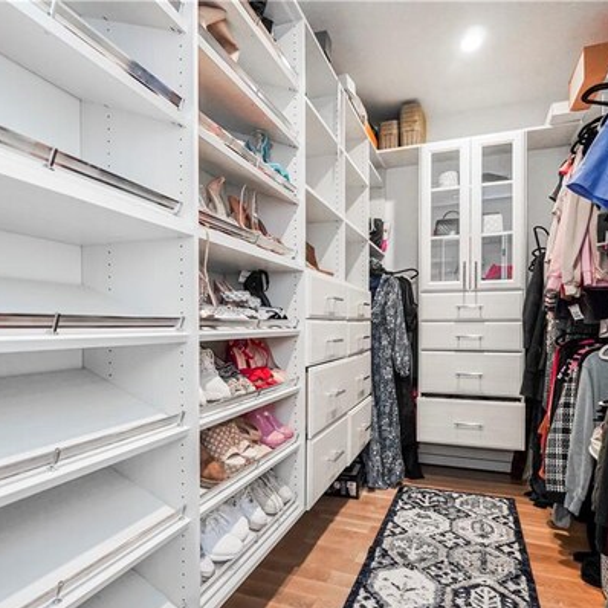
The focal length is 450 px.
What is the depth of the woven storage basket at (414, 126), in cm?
309.8
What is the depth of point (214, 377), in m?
1.276
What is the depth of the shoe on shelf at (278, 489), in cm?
168.4
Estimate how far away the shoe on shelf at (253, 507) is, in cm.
146.6
